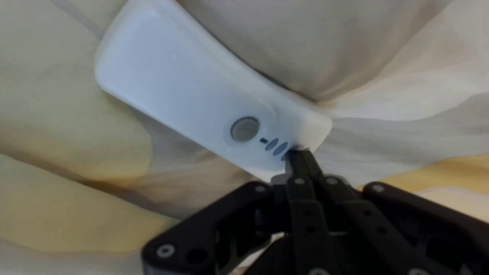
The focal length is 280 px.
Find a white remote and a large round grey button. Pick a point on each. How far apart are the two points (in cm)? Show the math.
White remote: at (183, 84), depth ≈ 11.3 cm
Large round grey button: at (245, 130), depth ≈ 13.3 cm
Offset in the image plane ≈ 3.1 cm
Depth offset = 13.3 - 11.3 = 2.0 cm
Straight-line distance = √(offset in the image plane² + depth offset²) = √(3.1² + 2.0²) = 3.7 cm
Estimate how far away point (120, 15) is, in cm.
10.1
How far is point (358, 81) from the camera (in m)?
0.137
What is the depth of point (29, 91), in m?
0.113
